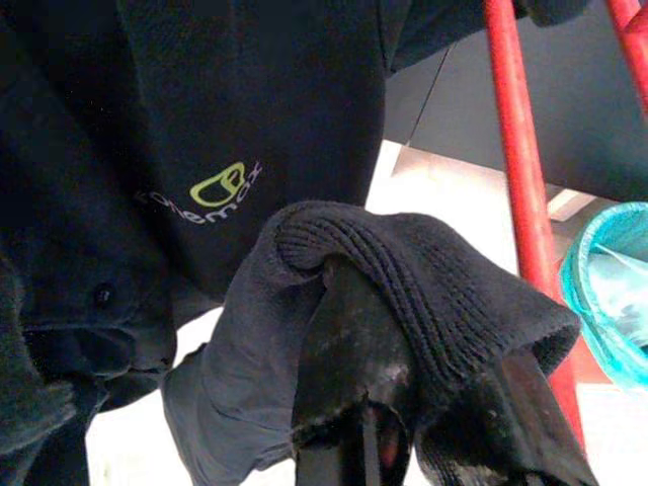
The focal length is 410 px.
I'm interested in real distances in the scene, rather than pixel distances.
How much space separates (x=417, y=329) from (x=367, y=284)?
1.1 cm

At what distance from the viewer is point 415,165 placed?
899mm

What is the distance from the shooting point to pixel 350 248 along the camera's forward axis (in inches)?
2.81

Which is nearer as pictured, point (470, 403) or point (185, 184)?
point (470, 403)

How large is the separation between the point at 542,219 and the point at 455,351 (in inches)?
4.04

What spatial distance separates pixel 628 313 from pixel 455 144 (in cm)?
34.7

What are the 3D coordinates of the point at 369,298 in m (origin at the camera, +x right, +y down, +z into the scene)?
(0.007, 0.009, 0.064)

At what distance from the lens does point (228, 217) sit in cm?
24.8

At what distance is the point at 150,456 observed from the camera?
2.130 feet

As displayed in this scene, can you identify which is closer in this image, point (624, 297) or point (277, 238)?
point (277, 238)

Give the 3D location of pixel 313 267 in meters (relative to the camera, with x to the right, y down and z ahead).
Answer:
(-0.002, 0.006, 0.085)

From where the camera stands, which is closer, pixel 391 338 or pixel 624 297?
pixel 391 338

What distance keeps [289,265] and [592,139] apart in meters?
0.624

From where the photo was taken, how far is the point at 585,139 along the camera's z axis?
22.28 inches

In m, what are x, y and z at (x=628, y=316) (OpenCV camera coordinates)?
(0.433, 0.111, 0.583)

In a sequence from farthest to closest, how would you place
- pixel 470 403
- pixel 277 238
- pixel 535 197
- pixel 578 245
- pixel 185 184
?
pixel 578 245 → pixel 185 184 → pixel 535 197 → pixel 277 238 → pixel 470 403

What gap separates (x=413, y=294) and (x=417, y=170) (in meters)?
0.869

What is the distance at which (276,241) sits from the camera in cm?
8.7

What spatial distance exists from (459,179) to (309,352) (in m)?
0.903

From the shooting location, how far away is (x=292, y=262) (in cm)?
8.8

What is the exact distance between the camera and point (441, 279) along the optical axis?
64 millimetres

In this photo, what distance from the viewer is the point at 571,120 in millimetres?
537

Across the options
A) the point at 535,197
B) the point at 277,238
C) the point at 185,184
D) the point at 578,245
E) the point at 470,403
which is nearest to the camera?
the point at 470,403
